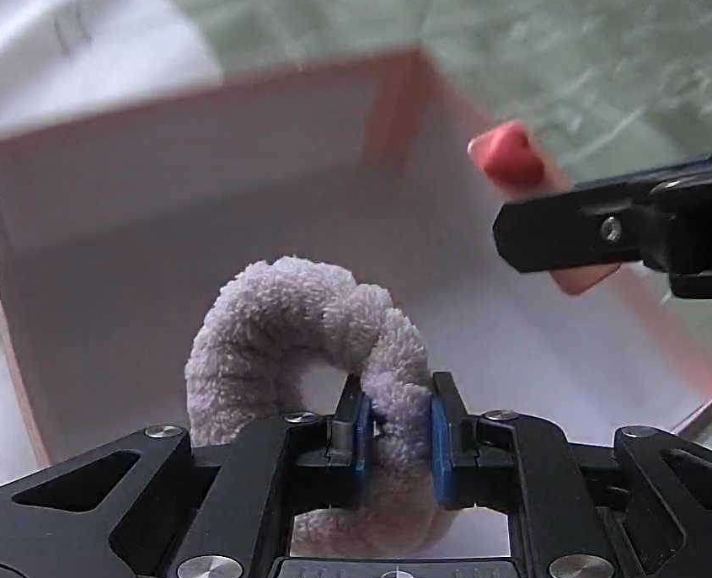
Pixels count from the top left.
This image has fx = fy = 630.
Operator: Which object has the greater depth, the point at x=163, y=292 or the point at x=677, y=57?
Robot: That's the point at x=677, y=57.
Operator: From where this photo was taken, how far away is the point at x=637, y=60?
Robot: Roughly 40.1 cm.
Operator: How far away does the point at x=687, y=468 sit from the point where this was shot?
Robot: Roughly 7.9 cm.
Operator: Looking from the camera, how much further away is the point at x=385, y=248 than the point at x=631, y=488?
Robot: Something like 19.3 cm.
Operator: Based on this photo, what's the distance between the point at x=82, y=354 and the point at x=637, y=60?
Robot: Looks like 40.2 cm.
